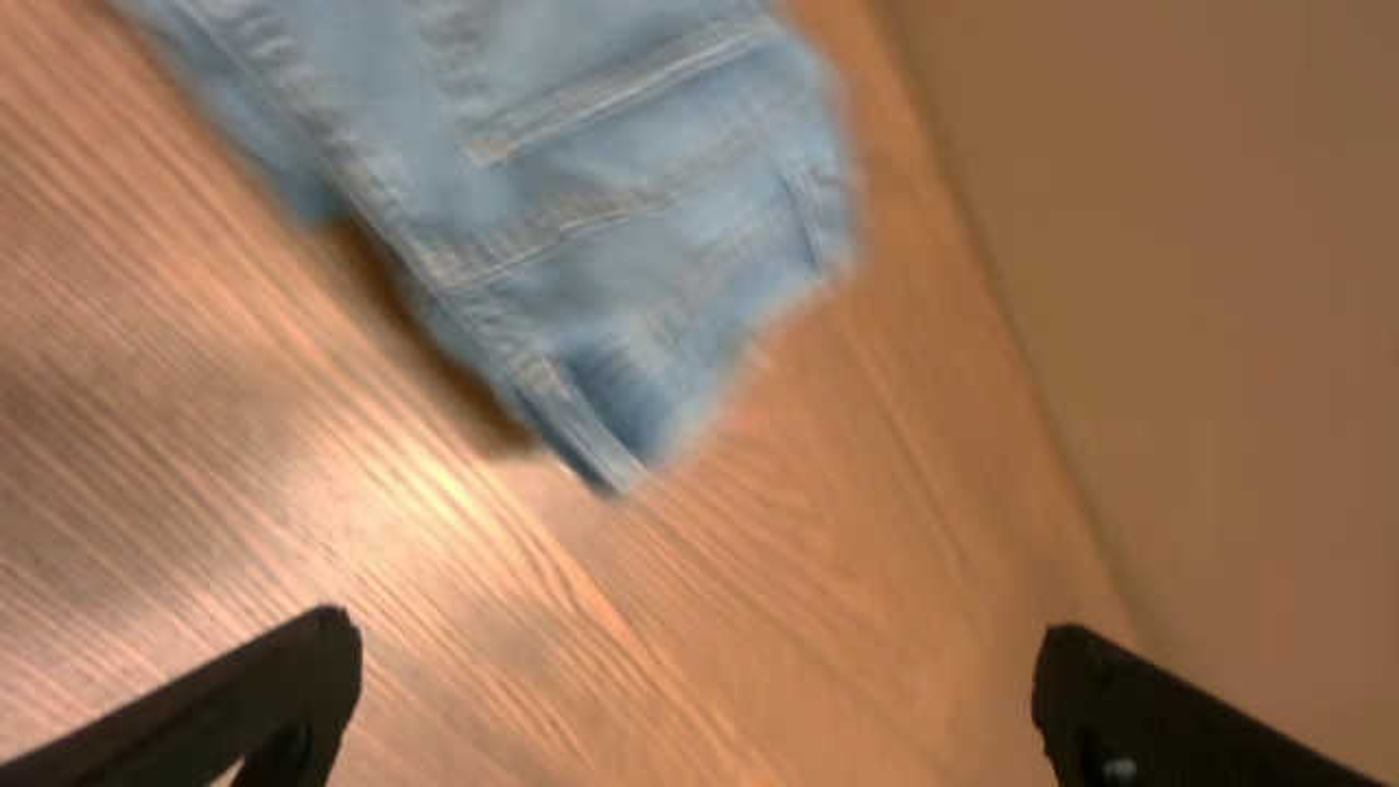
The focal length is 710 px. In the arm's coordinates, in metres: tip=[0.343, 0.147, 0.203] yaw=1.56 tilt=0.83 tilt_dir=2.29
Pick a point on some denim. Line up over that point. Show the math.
Denim: pixel (580, 149)
Spot straight below the gripper: (332, 509)
Offset right in the picture ≈ 0.065 m
Offset up in the picture ≈ 0.132 m
Picture right, in the arm's axes = (cos(yaw), sin(yaw)) = (cos(1.56), sin(1.56)) = (0.011, 1.000)
Picture up, in the arm's axes = (-sin(yaw), cos(yaw)) = (-1.000, 0.011)
Move = offset right × picture right + offset up × picture up = 0.065 × (0.011, 1.000) + 0.132 × (-1.000, 0.011) = (-0.131, 0.066) m
New position = tip + move = (0.343, 0.147) + (-0.131, 0.066) = (0.212, 0.213) m
Length of the move = √((-0.131)² + 0.066²) = 0.147 m
Lined up before the move (within 0.02 m)? 0.147 ≥ 0.02, so no
